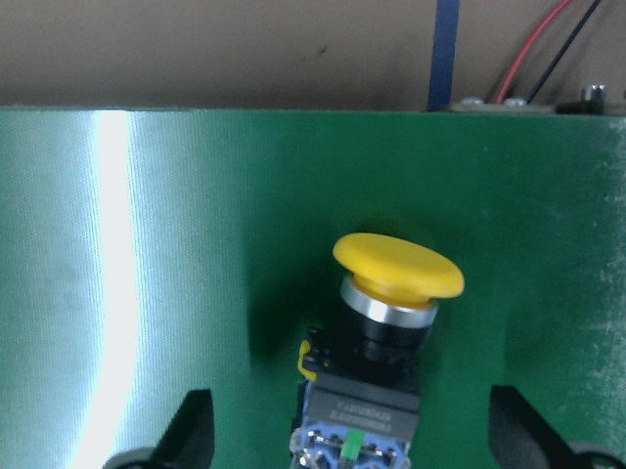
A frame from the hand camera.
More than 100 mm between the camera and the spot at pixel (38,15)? Yes
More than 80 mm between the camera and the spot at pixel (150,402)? Yes
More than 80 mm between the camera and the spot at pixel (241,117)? Yes
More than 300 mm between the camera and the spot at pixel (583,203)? No
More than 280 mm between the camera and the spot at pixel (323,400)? No
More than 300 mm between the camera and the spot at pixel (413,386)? No
